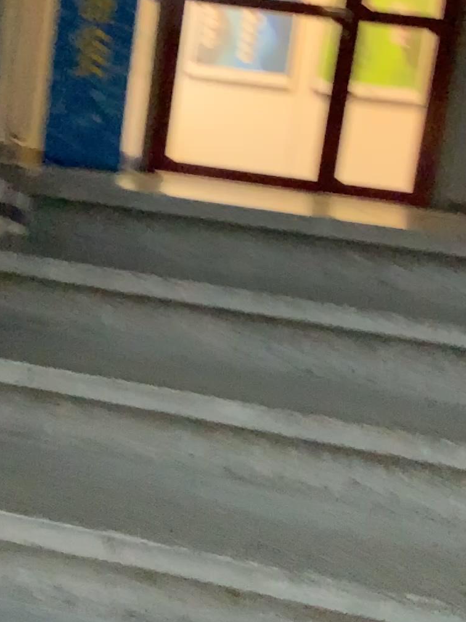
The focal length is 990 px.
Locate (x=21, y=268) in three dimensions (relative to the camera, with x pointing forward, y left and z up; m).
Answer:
(2.14, 0.46, 0.09)

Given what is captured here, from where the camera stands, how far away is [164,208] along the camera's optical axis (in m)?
2.46

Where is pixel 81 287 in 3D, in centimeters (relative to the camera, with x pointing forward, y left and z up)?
(215, 33, 5)

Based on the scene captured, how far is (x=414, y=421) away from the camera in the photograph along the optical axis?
1.87m

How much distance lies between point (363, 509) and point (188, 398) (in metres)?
0.37

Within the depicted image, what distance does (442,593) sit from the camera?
152 cm

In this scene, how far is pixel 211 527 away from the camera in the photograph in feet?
5.23

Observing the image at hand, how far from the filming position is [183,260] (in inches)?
90.7

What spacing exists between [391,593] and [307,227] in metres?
1.13

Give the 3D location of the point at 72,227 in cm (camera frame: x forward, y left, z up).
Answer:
(238, 39, 20)

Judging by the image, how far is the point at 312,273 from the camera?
7.37ft

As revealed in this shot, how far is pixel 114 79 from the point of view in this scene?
4125 mm

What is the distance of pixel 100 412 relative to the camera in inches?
73.0

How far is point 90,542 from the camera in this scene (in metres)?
1.50
